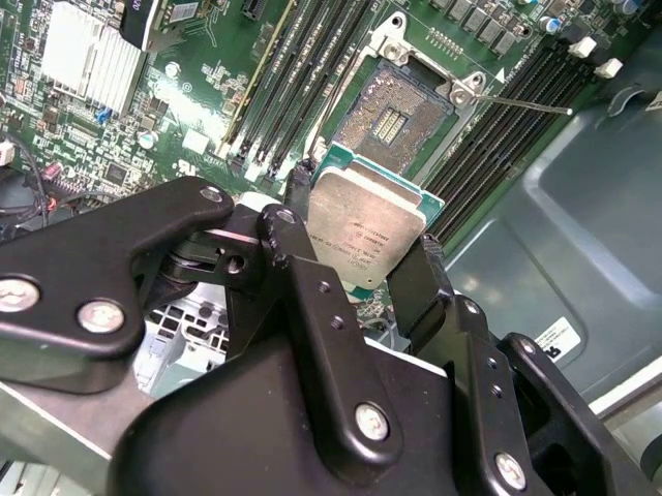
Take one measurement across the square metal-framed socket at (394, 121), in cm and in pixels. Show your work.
Physical size ≈ 4.8 cm
Edges: (358, 98), (425, 141)
Size in the image = √((425 − 358)² + (141 − 98)²) = 80 px
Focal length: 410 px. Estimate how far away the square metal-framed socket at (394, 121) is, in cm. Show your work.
Depth = focal length × physical size ÷ size in the image = 410 × 4.8 ÷ 80 = 24.6 cm
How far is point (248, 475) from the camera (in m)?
0.053
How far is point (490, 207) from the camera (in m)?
0.272
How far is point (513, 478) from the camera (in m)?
0.066
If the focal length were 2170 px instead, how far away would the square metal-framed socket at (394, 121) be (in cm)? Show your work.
Depth = focal length × physical size ÷ size in the image = 2170 × 4.8 ÷ 80 = 130.2 cm
